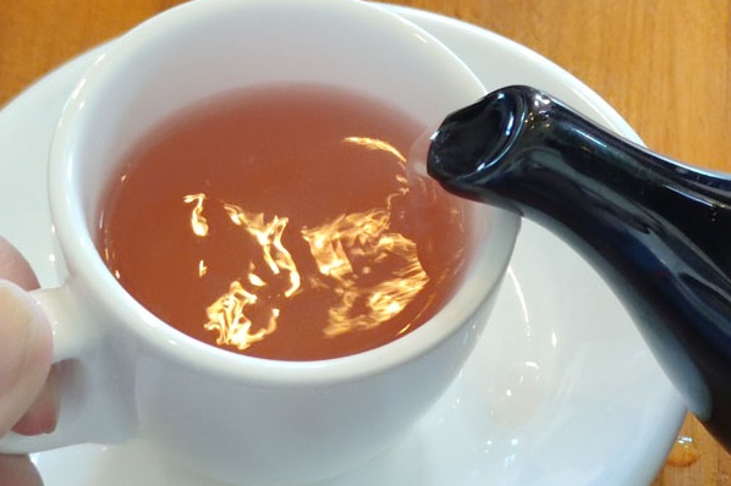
1. Estimate the distance between the camera and the point at (515, 112). No need to be exact.
338mm.
2. Which of these two is further from the camera: the teapot spout at (642, 255), the point at (229, 64)?
The point at (229, 64).
3. Compute the depth of the amber tea at (282, 222) in camera coordinates. No need to be exact.
376mm.
4. How far from the camera would you say the white teacup at (187, 368) is? No need to be exact.
333mm.
5. What distance is the point at (252, 26) from the camera at? No need to be exact.
384mm.
6. How far off is the point at (576, 448) from whoever took this picture? No need to be exact.
379mm.
